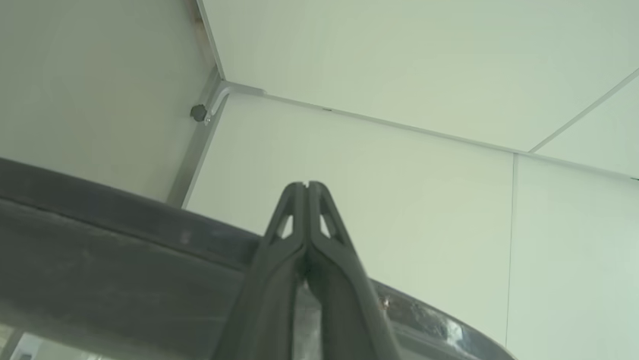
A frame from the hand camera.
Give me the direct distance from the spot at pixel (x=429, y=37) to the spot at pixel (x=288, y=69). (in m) 0.379 m.
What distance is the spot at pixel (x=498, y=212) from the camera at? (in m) 1.025 m.
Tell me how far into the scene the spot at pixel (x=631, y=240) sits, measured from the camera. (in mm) 1014 mm.
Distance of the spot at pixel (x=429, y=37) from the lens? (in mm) 765 mm.
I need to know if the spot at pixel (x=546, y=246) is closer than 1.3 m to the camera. Yes.
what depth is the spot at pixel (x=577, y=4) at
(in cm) 62.8 cm.
